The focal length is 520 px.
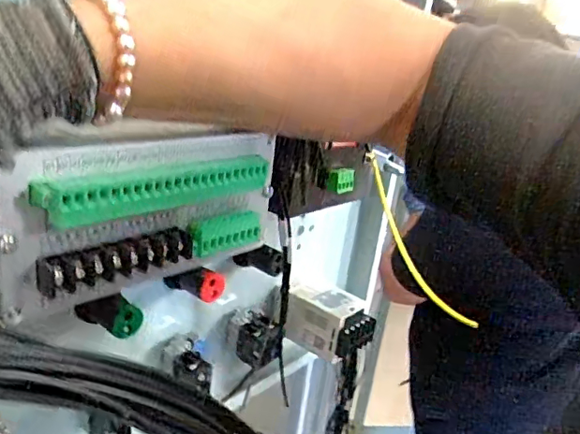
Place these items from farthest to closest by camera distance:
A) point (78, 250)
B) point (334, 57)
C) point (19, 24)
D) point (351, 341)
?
point (351, 341), point (334, 57), point (78, 250), point (19, 24)

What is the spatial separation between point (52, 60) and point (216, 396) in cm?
35.4

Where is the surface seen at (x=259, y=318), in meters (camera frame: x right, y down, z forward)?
(-0.025, 0.084, 0.429)

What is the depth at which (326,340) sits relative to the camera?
0.445 metres

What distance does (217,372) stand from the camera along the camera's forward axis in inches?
17.62

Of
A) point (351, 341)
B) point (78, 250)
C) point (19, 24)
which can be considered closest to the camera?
point (19, 24)

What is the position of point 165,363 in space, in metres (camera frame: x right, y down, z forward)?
(-0.091, 0.107, 0.380)

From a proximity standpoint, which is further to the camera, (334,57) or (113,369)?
(334,57)

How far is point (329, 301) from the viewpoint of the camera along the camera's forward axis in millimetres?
458

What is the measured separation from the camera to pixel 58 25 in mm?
168

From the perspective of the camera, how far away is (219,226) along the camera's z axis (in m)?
0.263

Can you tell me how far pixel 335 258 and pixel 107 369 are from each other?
0.320 m

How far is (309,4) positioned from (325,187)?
16.5 cm

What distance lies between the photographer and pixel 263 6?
0.220 meters

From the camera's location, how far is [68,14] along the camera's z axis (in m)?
0.170

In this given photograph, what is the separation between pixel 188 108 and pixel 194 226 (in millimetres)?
60

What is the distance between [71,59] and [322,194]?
0.232 meters

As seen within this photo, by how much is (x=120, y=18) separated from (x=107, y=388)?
0.436 feet

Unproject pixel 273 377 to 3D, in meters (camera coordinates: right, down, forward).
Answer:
(-0.015, 0.142, 0.459)

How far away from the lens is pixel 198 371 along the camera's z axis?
1.183 feet

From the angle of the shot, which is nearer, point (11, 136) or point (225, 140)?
point (11, 136)

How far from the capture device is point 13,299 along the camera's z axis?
202 millimetres
